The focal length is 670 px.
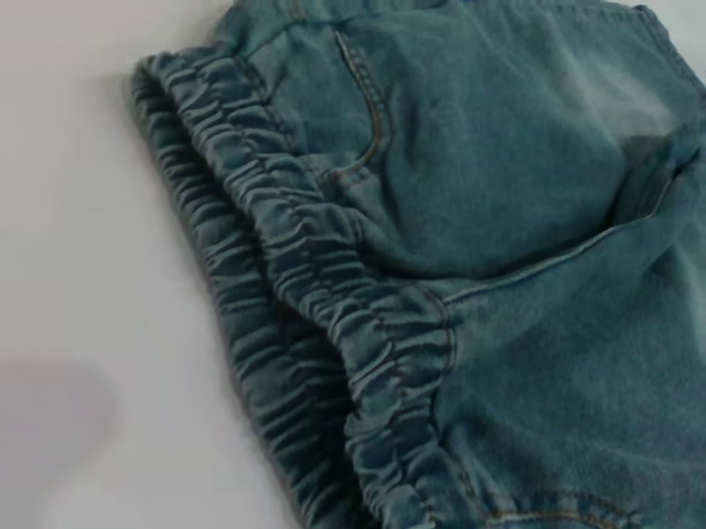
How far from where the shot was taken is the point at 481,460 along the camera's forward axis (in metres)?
0.239

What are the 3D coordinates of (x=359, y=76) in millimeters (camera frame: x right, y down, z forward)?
(6, -91, 320)

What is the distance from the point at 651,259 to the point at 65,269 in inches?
10.57

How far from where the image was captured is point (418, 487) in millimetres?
214

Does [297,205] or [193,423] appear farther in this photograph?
[297,205]

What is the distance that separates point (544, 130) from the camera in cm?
37.7

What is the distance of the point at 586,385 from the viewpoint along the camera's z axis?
11.53 inches

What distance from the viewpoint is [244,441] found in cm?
20.8

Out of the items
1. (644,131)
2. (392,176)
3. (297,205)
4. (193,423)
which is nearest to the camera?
(193,423)

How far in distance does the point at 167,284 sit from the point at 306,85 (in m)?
0.119

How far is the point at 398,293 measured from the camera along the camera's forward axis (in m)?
0.245

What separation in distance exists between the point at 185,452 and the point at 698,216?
1.204ft

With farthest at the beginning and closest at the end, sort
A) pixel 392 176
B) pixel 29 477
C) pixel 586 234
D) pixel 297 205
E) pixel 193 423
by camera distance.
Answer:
pixel 586 234 > pixel 392 176 > pixel 297 205 > pixel 193 423 > pixel 29 477

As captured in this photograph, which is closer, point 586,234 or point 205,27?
point 205,27

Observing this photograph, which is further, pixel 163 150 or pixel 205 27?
pixel 205 27

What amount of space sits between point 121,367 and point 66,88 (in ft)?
0.349

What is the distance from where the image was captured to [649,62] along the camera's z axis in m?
0.526

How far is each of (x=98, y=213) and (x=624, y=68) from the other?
41.4 cm

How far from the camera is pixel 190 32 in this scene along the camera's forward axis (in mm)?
285

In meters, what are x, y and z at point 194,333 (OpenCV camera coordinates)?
(-0.049, 0.022, 0.218)

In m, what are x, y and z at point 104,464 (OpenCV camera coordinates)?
(-0.066, 0.054, 0.185)

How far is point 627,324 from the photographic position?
1.078 feet

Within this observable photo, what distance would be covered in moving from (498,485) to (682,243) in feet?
0.759
